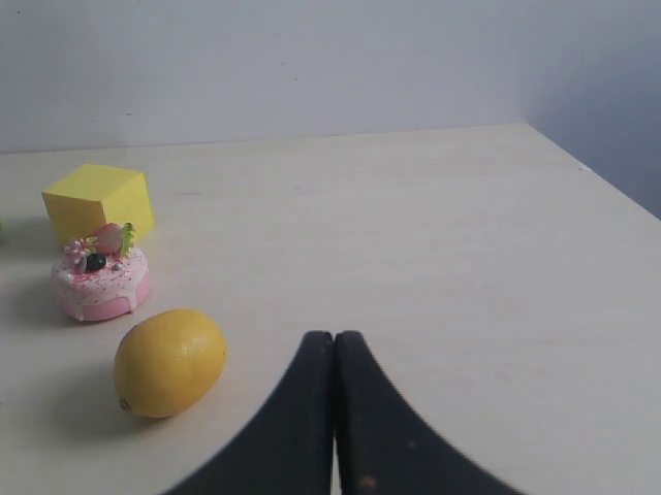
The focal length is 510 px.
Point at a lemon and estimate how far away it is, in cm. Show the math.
Pixel: (170, 361)
Opposite edges: (154, 316), (185, 409)
Span in pixels = √((185 - 154)² + (409 - 316)²) = 98 px
Real span ≈ 5.7 cm
Distance = focal length · real span / span in pixels = 510 · 5.7 / 98 = 29.7 cm
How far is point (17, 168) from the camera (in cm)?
61.2
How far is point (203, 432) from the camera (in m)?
0.296
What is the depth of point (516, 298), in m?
0.402
